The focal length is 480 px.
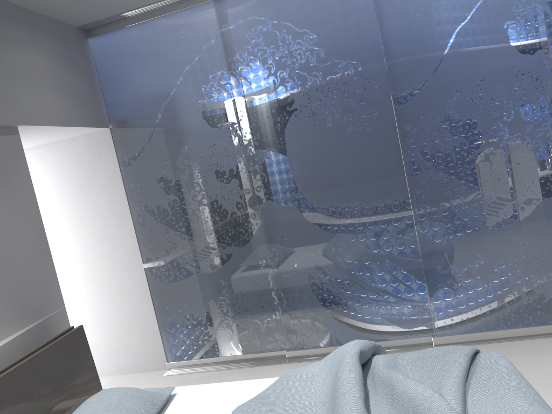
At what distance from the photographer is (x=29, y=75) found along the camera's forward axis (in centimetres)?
291

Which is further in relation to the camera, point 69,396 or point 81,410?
point 69,396

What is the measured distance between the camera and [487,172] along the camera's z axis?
308cm

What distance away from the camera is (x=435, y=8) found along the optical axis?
3.00 metres

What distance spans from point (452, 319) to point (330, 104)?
169 cm

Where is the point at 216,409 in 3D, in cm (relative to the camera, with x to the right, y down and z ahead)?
(-28, 95, 223)

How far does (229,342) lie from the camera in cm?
373

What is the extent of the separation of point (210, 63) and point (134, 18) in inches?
26.4

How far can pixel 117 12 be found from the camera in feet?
11.2

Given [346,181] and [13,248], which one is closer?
[13,248]

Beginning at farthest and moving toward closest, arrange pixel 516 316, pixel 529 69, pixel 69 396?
pixel 516 316, pixel 529 69, pixel 69 396

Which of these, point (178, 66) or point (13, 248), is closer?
point (13, 248)

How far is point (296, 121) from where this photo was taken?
131 inches

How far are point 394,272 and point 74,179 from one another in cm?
259

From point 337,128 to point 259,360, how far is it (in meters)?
1.86

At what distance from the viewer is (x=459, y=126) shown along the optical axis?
308 cm

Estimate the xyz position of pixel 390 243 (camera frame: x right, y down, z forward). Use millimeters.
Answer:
(790, 252, 3312)

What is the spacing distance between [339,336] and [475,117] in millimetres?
1774

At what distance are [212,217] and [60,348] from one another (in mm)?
1445

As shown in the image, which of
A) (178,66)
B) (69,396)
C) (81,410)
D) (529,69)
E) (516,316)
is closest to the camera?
(81,410)

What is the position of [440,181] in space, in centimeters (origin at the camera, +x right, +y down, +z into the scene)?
(109, -17, 315)

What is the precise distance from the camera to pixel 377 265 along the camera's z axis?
3.35m

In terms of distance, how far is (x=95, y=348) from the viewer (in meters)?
4.04
